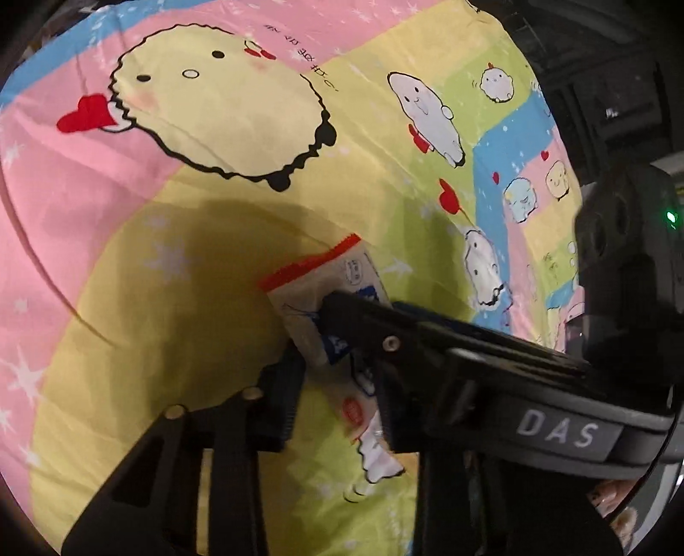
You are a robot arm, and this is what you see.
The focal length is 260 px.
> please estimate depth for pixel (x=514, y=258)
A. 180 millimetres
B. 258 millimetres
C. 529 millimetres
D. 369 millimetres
D
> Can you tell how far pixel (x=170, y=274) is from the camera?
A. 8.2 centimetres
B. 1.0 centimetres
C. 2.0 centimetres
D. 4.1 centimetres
A
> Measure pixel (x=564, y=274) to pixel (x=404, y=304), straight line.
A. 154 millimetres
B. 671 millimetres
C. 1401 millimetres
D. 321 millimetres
B
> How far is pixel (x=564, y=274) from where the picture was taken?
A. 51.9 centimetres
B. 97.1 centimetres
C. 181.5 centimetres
A
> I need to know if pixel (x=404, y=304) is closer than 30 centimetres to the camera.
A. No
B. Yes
B
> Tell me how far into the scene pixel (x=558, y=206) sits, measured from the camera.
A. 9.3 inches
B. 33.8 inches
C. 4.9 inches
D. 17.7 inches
D
